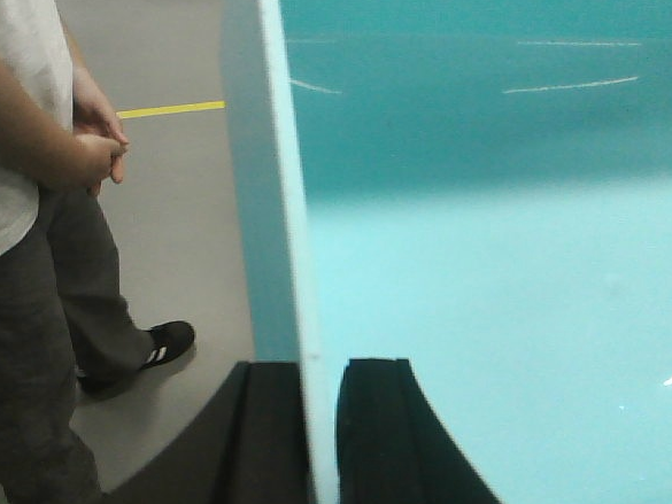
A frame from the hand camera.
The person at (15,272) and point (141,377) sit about 812 mm from each other.
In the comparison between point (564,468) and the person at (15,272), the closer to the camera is point (564,468).
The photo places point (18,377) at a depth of 726 mm.
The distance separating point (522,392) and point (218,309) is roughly 1402 mm.
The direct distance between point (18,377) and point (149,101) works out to 1835 mm.
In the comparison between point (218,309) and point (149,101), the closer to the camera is point (218,309).
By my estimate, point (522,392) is 238 mm from the camera.
